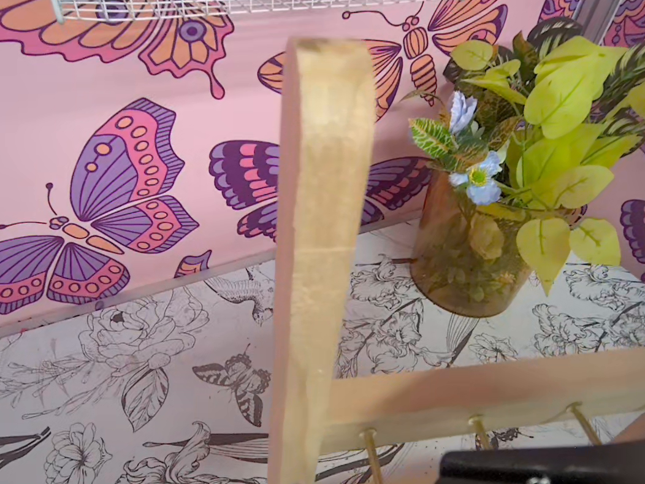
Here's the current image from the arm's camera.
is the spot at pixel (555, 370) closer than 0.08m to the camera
no
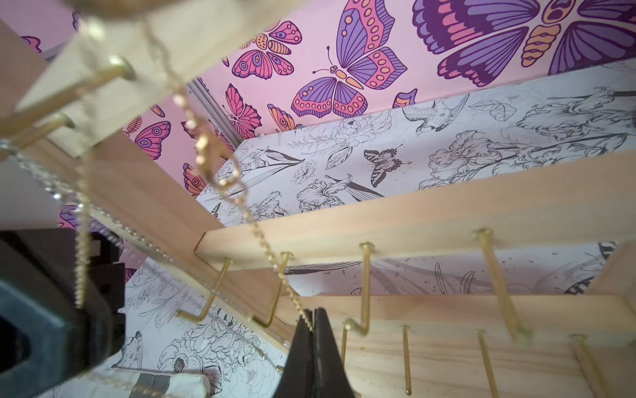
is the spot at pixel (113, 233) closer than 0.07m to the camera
no
